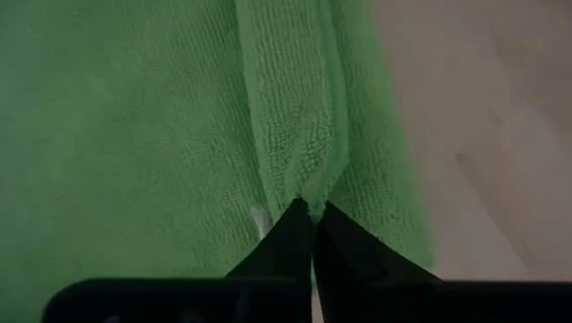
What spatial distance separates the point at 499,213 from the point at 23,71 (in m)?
0.219

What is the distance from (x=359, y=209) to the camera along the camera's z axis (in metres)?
0.142

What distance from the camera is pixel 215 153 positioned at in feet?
0.449

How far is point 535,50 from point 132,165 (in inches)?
7.60

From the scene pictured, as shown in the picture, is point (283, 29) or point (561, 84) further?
point (561, 84)

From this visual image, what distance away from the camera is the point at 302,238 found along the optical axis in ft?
0.246

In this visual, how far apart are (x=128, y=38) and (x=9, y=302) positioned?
12.0 centimetres

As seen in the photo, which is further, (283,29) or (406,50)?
(406,50)

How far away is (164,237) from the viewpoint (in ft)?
0.453

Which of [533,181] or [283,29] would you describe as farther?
[533,181]

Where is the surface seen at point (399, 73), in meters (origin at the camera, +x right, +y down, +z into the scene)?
(0.052, -0.040, 0.150)

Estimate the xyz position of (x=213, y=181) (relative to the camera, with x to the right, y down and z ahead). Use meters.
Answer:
(-0.030, 0.008, 0.137)

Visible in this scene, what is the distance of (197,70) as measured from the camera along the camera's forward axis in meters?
0.138

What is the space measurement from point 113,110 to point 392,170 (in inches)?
4.89

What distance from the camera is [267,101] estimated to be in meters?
0.130

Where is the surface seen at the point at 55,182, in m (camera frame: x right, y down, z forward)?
(-0.097, 0.009, 0.136)

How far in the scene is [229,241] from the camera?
0.137 m

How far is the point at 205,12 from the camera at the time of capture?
0.451 ft

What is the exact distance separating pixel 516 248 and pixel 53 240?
205 mm

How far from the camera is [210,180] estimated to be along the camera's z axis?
0.137 meters

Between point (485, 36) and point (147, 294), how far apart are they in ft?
0.583
